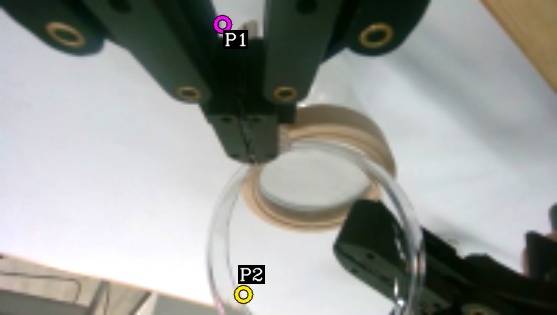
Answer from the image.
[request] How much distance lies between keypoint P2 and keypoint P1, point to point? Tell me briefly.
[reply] Approximately 0.395 m.
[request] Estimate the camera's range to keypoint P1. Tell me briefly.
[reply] Approximately 0.184 m.
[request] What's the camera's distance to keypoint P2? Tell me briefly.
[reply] I'd say 0.442 m.
